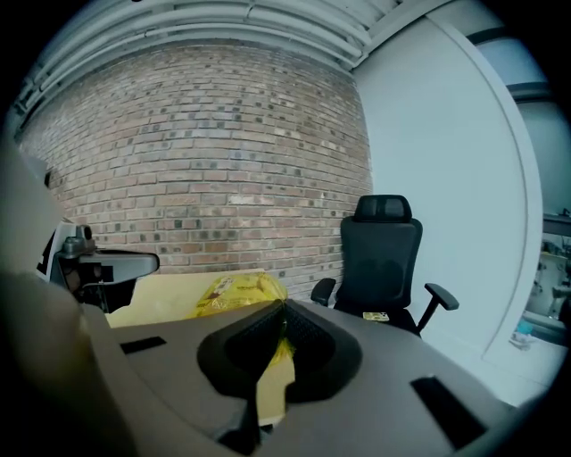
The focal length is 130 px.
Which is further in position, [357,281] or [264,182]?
[357,281]

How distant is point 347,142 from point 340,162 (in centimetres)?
21.1

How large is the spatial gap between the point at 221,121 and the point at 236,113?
99 millimetres

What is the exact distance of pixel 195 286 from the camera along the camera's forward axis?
440mm

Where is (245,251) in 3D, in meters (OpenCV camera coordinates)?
(-0.209, 0.092, 0.675)

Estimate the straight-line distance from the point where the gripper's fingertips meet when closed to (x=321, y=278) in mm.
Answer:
836

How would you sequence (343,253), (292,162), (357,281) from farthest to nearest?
(343,253), (357,281), (292,162)

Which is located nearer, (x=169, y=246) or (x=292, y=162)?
(x=169, y=246)

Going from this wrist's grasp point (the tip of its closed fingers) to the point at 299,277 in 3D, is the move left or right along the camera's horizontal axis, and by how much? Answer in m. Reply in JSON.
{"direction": "right", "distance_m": 0.088}

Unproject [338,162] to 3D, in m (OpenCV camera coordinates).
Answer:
(0.361, -0.487, 0.830)

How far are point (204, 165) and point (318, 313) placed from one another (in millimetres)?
743

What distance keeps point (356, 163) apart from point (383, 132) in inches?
15.19

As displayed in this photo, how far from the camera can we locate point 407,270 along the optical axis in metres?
0.630

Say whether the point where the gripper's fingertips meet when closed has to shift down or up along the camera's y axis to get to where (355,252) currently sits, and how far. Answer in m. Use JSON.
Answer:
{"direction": "down", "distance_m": 0.066}

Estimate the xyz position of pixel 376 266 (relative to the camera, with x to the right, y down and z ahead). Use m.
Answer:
(0.556, 0.203, 0.730)

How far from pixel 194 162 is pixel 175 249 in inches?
17.24

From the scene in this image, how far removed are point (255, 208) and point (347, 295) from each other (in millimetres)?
784

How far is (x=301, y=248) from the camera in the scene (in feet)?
2.585

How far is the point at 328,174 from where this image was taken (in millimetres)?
808

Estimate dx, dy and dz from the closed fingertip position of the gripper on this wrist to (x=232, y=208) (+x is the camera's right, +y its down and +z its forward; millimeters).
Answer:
(-258, -177, 525)

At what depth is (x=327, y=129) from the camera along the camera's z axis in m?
0.776

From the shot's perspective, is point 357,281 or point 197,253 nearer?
point 197,253

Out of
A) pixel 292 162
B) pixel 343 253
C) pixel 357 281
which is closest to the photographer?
pixel 292 162

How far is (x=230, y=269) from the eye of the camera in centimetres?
65.5

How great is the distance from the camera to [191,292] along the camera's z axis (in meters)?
0.398

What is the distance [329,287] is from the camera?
61.3cm

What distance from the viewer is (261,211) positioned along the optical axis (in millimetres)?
684
